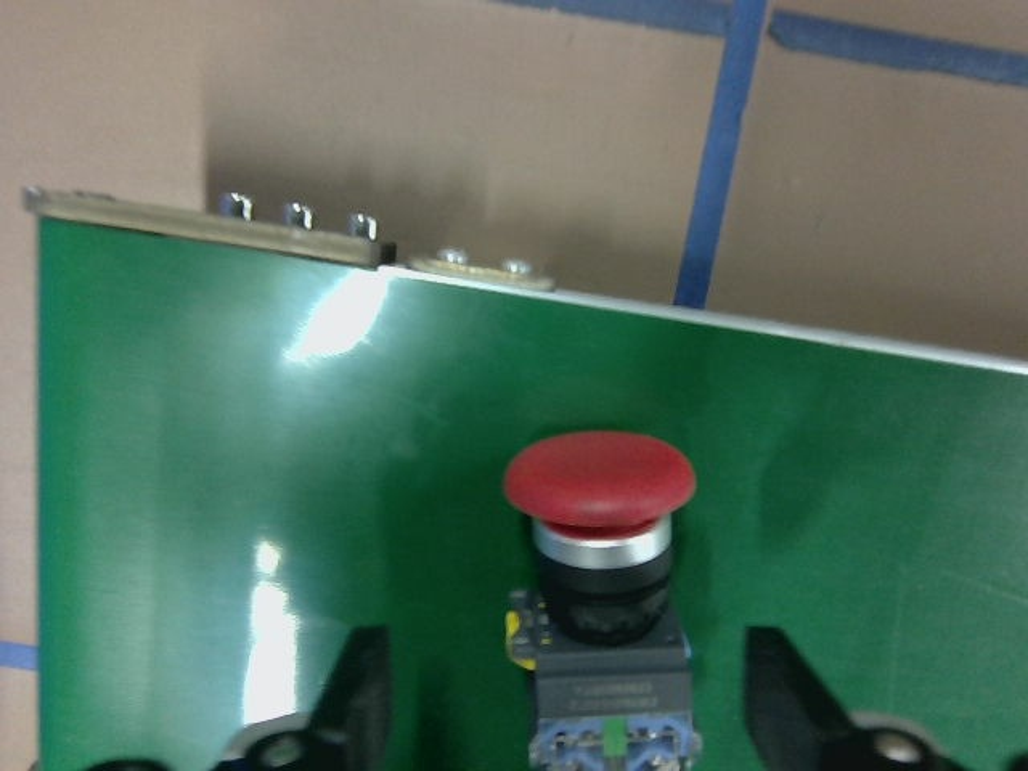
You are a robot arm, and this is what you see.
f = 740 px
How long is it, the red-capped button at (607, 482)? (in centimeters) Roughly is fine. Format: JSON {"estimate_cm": 4}
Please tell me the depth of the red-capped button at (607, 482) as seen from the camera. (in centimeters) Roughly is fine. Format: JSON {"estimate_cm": 16}
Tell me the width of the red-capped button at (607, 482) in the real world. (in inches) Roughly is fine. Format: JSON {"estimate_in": 1}
